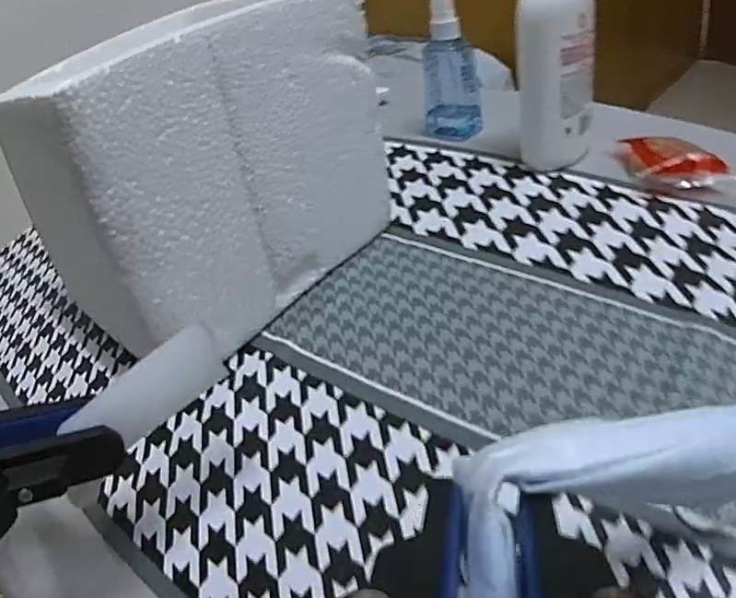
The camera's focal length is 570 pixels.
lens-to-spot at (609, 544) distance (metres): 0.173
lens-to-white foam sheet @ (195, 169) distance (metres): 0.241
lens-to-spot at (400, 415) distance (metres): 0.243
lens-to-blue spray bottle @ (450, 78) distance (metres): 0.444
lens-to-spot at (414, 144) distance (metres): 0.475
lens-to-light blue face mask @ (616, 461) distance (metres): 0.103
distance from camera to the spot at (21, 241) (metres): 0.518
